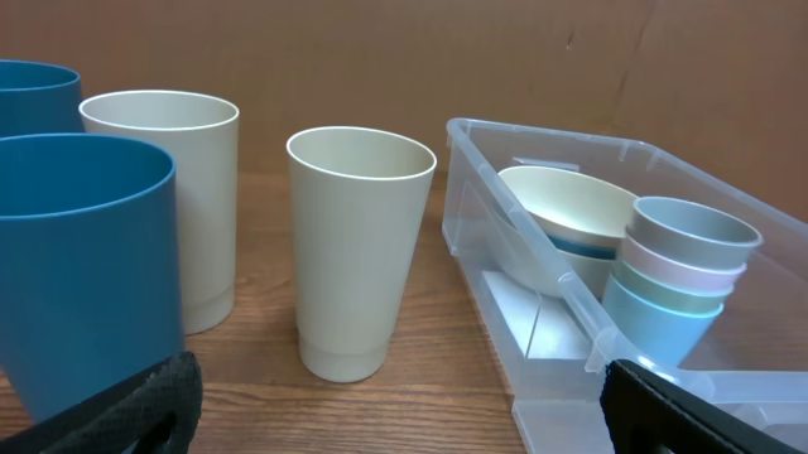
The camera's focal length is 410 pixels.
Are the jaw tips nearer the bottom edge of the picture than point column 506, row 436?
No.
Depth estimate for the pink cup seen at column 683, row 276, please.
About 264 millimetres from the camera.
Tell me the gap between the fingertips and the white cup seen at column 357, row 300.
approx 164 millimetres
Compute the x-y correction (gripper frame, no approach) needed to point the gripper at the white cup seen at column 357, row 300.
You'd move 29 millimetres to the left and 81 millimetres down.
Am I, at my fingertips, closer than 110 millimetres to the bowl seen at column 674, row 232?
No.
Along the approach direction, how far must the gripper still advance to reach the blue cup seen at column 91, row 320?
The blue cup seen at column 91, row 320 is 69 millimetres ahead.
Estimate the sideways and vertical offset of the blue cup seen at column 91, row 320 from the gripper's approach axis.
Aligning the claw with the blue cup seen at column 91, row 320 in the end effector's frame takes 135 millimetres to the left and 41 millimetres down.
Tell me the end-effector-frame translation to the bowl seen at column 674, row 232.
In the end effector's own frame, reaching the bowl seen at column 674, row 232 takes a move of 174 millimetres to the right, 46 millimetres down and 165 millimetres forward.
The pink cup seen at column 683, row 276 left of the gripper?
No.
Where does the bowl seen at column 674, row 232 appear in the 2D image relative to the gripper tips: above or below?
The bowl seen at column 674, row 232 appears above the gripper tips in the 2D image.
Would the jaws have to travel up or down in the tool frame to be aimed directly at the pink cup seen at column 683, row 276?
To aim directly at the pink cup seen at column 683, row 276, the end effector must shift, in its own frame, down.
